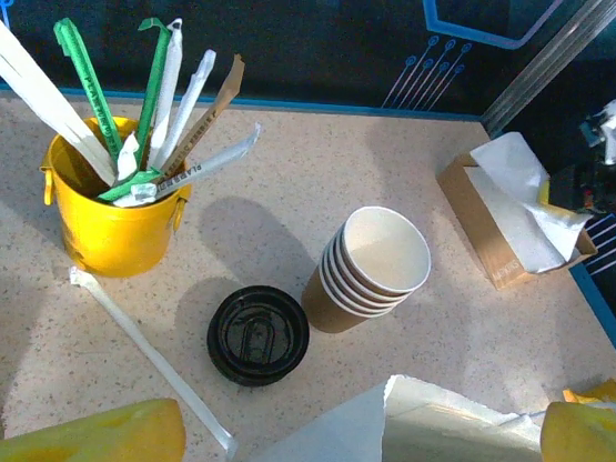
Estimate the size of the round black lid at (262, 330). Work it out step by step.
Real size ~ 9.2 cm
Endpoints: (221, 371), (293, 300)
Size in pixels = sqrt((293 - 221)**2 + (371 - 300)**2) = 101 px
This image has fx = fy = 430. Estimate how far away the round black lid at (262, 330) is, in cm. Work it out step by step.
Distance = focal length * real size / size in pixels = 430 * 9.2 / 101 = 39.2 cm
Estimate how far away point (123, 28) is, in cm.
45.7
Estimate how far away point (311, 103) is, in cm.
65.9
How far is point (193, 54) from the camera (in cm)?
51.7
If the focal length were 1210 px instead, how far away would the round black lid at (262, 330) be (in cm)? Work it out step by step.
Distance = focal length * real size / size in pixels = 1210 * 9.2 / 101 = 110.2 cm
